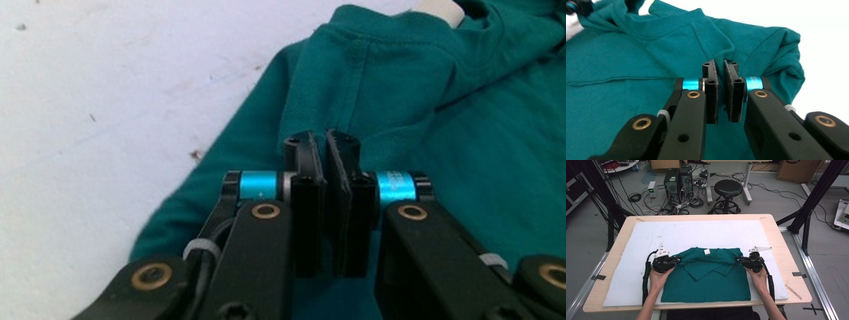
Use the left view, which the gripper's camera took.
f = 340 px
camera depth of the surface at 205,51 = 212 mm
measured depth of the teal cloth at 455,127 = 183 mm
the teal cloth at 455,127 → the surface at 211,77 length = 142 mm
